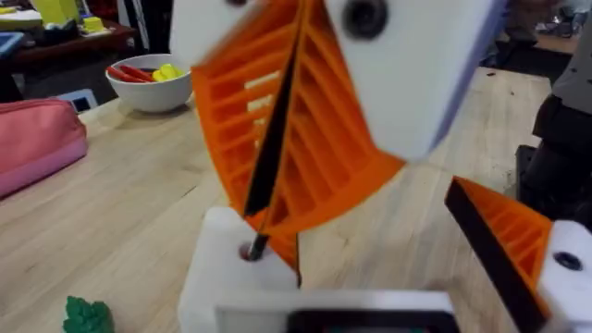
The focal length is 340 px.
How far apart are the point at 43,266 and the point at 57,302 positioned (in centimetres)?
5.4

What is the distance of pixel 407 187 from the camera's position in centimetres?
45.5

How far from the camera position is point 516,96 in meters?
0.71

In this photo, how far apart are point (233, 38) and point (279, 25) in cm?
1.6

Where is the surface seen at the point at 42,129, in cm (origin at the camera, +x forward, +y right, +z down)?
(45.1, -33.6, -5.3)

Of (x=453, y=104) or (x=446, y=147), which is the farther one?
(x=446, y=147)

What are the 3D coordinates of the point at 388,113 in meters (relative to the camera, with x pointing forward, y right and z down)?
(0.090, 0.025, -0.015)

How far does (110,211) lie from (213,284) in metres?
0.37

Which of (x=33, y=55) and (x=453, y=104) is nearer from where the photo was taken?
(x=453, y=104)

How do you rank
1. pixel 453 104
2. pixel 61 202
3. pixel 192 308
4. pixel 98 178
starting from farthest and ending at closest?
pixel 98 178 > pixel 61 202 > pixel 192 308 > pixel 453 104

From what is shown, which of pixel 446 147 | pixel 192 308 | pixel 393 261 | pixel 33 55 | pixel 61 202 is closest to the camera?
pixel 192 308

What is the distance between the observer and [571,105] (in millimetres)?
348

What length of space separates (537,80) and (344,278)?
2.522ft

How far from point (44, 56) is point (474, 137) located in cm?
144.1

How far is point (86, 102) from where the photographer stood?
1.44 m

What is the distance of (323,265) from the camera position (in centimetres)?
34.8

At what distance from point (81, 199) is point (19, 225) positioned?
2.60 inches

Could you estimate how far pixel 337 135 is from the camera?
0.11 meters

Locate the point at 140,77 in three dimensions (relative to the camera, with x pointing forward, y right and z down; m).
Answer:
(0.615, -0.280, -0.169)

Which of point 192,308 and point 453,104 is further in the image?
point 192,308

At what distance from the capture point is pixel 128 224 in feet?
1.28

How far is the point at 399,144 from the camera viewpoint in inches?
3.57

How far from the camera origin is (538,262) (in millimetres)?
137
